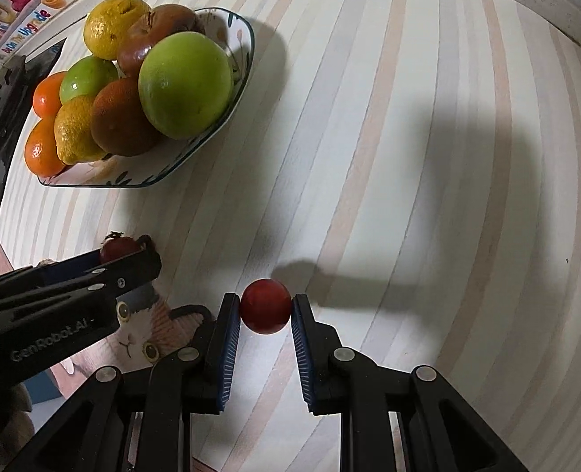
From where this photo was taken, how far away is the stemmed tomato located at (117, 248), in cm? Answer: 15.3
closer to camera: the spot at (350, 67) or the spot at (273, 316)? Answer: spot at (273, 316)
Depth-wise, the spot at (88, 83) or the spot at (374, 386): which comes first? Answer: spot at (374, 386)
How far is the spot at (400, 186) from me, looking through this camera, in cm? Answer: 13.6
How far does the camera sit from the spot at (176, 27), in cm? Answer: 12.0
